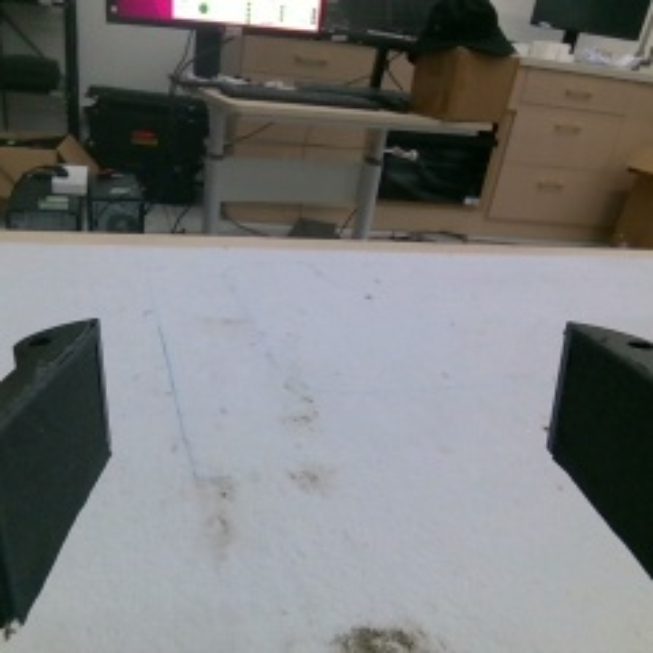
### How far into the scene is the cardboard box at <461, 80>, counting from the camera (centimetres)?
155.5cm.

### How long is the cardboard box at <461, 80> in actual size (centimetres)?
28.1cm.

